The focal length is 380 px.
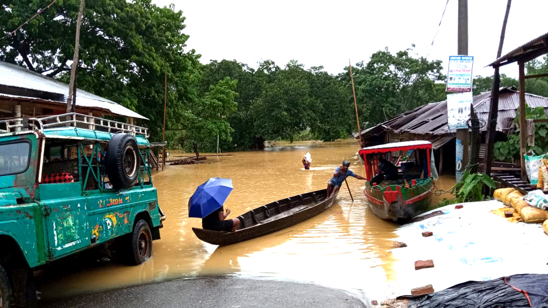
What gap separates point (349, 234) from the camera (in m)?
9.36

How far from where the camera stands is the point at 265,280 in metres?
6.30

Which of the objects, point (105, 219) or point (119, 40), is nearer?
point (105, 219)

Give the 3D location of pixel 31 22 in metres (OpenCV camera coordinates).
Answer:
(-11.04, -5.99, 17.16)

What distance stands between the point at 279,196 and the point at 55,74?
1470cm

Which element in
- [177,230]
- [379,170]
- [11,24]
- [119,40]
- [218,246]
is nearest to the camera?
[218,246]

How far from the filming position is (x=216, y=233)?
25.3 feet

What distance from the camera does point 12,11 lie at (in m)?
17.0

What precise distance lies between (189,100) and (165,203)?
14530 millimetres

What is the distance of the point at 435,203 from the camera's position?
40.9 ft

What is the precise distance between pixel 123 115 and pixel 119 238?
1013cm

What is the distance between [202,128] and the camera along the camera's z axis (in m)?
33.9

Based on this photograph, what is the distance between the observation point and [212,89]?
35.3 m

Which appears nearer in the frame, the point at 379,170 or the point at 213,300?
the point at 213,300

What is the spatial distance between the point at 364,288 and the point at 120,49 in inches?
762

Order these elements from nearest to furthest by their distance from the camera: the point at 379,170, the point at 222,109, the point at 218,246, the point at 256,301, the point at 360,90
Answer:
1. the point at 256,301
2. the point at 218,246
3. the point at 379,170
4. the point at 222,109
5. the point at 360,90

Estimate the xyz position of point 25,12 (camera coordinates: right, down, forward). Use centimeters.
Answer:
(-1135, -649, 1725)

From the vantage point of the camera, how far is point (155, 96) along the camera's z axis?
2208cm

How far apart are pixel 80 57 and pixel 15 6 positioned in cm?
335

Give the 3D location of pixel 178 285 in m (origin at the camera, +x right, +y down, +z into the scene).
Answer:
(-1.54, 2.13, 6.14)

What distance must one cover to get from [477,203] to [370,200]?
2.98 m

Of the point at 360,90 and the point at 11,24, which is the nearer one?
the point at 11,24

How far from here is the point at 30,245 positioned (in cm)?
440
